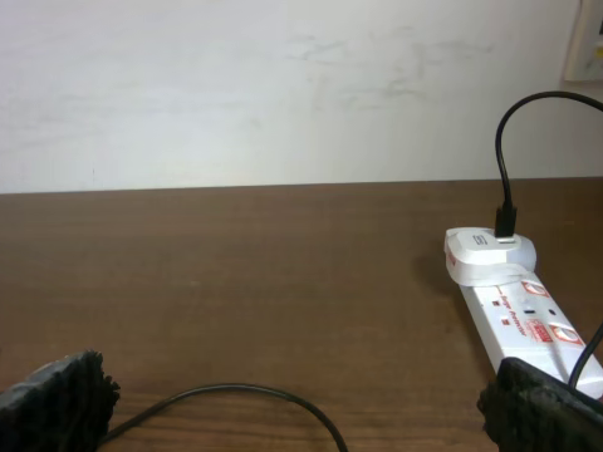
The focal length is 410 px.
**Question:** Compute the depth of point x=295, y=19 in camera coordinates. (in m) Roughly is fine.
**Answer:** roughly 0.53 m

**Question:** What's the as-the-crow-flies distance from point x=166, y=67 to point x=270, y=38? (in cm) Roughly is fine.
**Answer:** roughly 15 cm

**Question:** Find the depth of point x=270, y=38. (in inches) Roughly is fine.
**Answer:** roughly 21 in

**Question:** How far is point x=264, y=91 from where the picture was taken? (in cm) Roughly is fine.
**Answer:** roughly 58 cm

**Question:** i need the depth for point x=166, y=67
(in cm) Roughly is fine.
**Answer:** roughly 57 cm

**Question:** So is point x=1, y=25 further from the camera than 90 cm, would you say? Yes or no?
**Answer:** no

